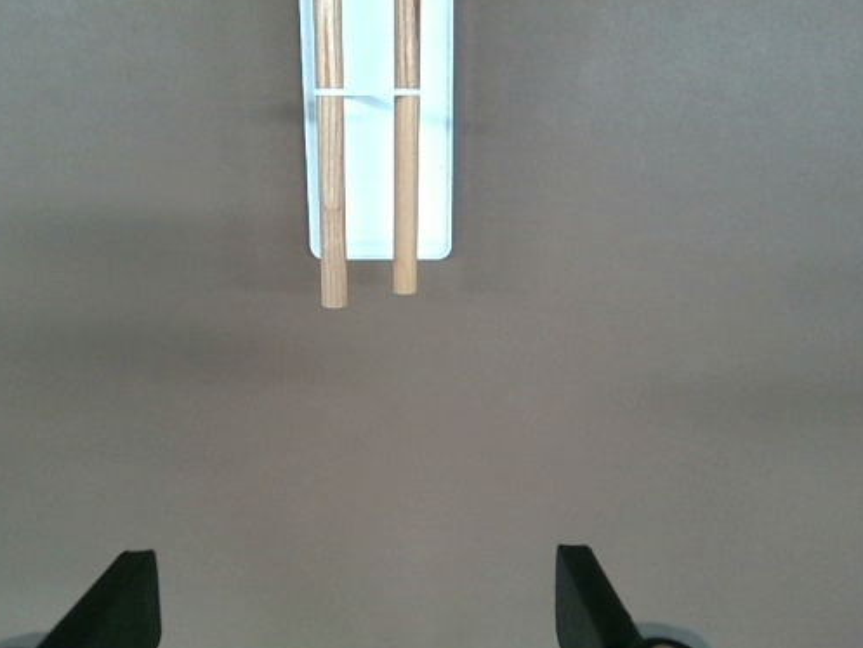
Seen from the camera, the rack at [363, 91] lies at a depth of 17.6 in.
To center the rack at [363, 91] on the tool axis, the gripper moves 0.6 in to the left and 7.1 in up.
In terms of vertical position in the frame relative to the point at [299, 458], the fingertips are further down.
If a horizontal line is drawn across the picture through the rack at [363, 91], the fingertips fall below it.
